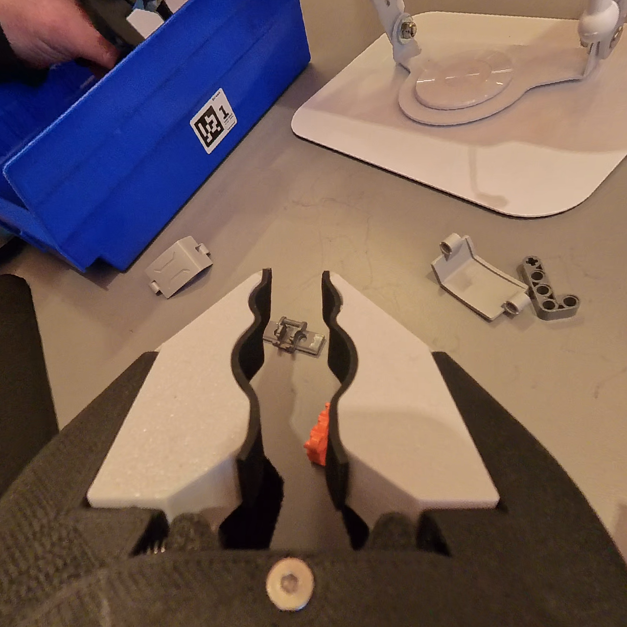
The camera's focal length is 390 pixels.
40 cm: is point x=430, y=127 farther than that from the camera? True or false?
False
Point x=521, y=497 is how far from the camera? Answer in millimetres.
Approx. 65 mm
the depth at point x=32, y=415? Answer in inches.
Approx. 9.0 in
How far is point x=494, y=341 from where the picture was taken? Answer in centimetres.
Approx. 18.4 cm
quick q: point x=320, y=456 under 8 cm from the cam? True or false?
False
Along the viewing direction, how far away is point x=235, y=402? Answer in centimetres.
Approx. 7.9 cm
